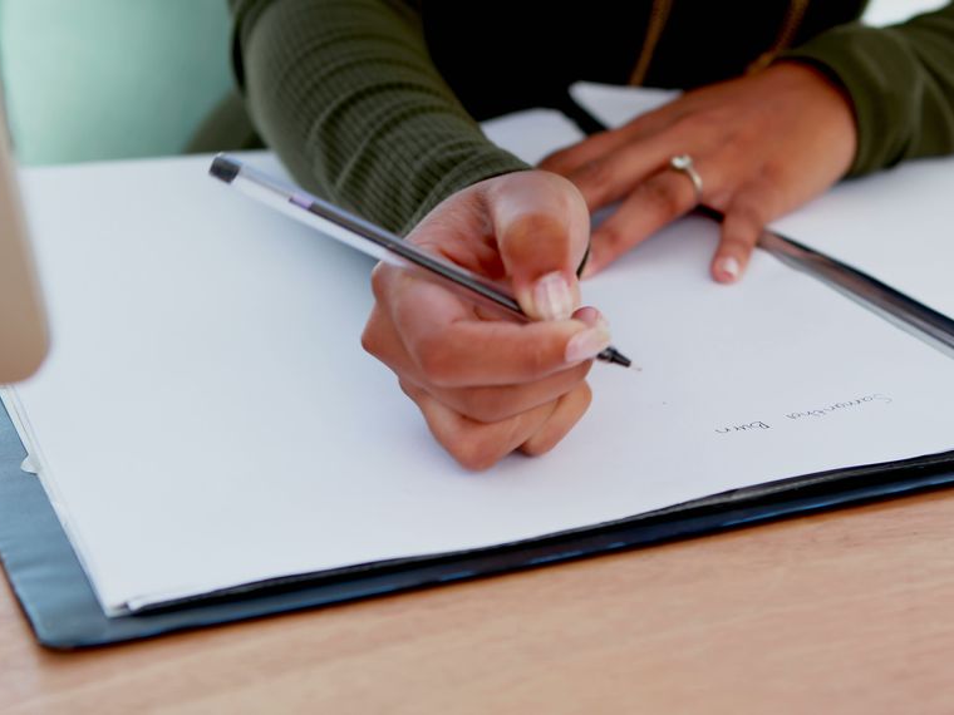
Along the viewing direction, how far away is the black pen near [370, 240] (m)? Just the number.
0.463

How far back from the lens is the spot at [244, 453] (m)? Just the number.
0.475

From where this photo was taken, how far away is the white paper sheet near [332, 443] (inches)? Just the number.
19.0

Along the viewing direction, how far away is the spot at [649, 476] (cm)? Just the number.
47.0

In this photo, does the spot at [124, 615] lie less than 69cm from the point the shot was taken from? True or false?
True

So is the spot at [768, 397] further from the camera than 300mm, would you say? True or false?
True

